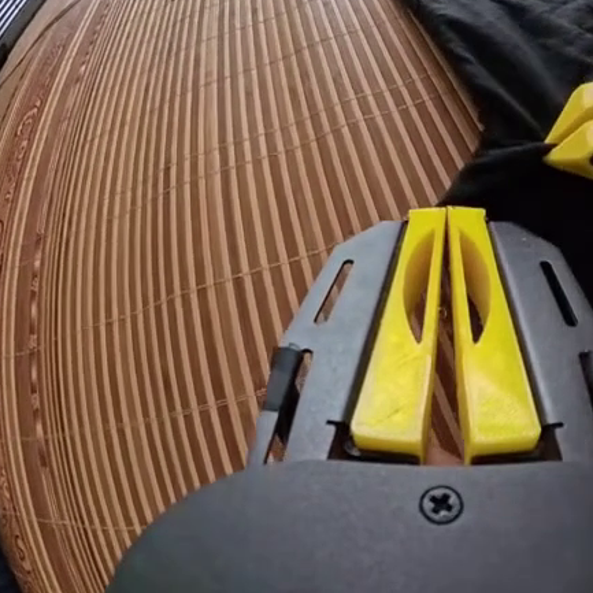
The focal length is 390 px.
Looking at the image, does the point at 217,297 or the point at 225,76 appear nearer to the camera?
the point at 217,297

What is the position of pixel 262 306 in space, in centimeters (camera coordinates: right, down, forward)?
(-2.4, 0.6, 27.4)

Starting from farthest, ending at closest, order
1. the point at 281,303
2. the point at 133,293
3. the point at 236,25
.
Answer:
the point at 236,25, the point at 133,293, the point at 281,303

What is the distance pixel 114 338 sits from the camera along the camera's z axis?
32.2 cm

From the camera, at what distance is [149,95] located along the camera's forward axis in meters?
0.406

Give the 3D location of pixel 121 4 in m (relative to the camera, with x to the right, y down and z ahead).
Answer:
(-0.361, -0.472, 0.553)

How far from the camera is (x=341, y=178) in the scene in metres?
0.276

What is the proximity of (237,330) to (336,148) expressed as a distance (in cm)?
15.3

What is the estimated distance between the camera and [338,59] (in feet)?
1.021

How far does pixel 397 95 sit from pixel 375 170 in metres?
0.075

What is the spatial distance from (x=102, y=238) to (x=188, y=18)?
0.310 meters

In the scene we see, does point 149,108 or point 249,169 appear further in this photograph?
point 149,108

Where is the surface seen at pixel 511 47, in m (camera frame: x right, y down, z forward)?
(0.161, -0.200, 0.230)

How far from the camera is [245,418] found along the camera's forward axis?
0.258 m

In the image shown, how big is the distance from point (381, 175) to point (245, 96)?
17.1 centimetres

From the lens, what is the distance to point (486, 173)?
0.218 meters

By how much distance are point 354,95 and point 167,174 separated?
18.4 cm

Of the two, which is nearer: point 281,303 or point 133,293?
point 281,303

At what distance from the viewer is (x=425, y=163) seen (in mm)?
253

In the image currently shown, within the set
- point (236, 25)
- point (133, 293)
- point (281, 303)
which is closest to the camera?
point (281, 303)

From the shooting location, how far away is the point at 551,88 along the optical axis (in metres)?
0.207

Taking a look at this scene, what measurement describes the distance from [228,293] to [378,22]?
286 mm

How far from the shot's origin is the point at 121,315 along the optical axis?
0.325m
